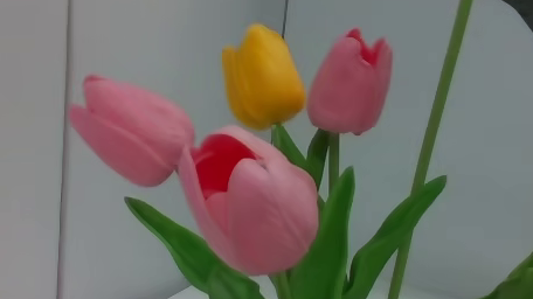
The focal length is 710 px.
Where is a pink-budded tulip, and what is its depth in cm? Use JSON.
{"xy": [138, 131], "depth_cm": 24.8}
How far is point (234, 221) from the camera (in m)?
0.182
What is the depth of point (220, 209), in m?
0.184
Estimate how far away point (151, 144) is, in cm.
24.9
